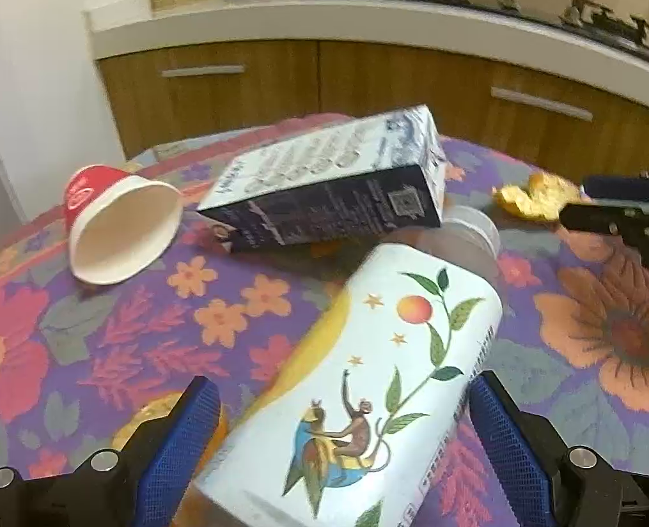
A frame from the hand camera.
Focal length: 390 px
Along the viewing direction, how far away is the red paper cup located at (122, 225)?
8.7in

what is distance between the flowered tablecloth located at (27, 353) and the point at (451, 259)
9.7in

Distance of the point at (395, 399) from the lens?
4.1in

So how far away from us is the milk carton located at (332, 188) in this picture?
7.0in

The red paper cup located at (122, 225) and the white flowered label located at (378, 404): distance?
7.6in

